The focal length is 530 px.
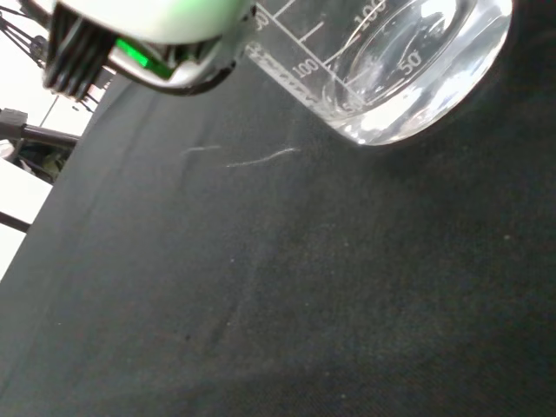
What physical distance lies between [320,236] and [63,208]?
1.333ft

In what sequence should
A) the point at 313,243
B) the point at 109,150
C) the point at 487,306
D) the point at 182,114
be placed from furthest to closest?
the point at 109,150, the point at 182,114, the point at 313,243, the point at 487,306

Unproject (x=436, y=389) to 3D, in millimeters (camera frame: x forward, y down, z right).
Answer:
(108, 36, 31)

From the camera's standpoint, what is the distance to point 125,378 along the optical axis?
217 mm

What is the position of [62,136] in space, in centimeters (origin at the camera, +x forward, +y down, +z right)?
(69.5, -9.4, -28.2)

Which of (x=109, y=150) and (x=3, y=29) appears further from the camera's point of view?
(x=3, y=29)

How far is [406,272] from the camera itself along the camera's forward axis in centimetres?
13.1

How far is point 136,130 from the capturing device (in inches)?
17.56

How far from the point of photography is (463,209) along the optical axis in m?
0.127

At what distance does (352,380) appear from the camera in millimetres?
126

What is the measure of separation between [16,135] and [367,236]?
628 millimetres

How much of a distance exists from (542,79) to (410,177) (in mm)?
40

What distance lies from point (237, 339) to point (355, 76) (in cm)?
8.9

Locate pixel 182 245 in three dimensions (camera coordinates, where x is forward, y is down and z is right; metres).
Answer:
(0.246, 0.017, -0.046)

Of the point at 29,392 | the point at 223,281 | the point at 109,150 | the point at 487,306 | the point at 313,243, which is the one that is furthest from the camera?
the point at 109,150

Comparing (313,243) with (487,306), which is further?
(313,243)

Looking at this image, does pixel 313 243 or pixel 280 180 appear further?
pixel 280 180

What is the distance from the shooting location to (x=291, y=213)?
18.7 cm

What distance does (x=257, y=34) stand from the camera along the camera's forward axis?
5.49 inches

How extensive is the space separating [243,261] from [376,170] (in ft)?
0.204

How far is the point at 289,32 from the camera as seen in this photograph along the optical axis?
0.138 meters

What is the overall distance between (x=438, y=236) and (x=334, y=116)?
51 mm

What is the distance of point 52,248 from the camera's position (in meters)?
0.454
